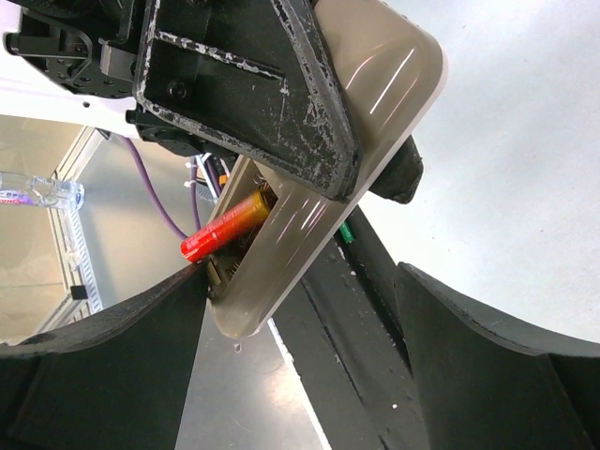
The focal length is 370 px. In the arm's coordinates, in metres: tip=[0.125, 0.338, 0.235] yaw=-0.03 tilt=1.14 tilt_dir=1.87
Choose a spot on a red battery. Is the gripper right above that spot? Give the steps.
Red battery: pixel (248, 213)
Spot straight below the gripper: (301, 268)
Error right in the image ≈ -0.001 m
Error up in the image ≈ 0.018 m
Image right, in the arm's axes = (cos(yaw), sin(yaw)) = (cos(-0.03), sin(-0.03)) = (1.000, -0.030)
Image up, in the arm's axes = (-sin(yaw), cos(yaw)) = (0.030, 1.000)
Move = error right × image right + error up × image up = -0.001 × (1.000, -0.030) + 0.018 × (0.030, 1.000) = (0.000, 0.018) m
New position = tip + move = (0.125, 0.338) + (0.000, 0.018) = (0.125, 0.356) m
Distance to move = √(0.000² + 0.018²) = 0.018 m
Lined up (within 0.02 m)? 0.018 < 0.02, so yes
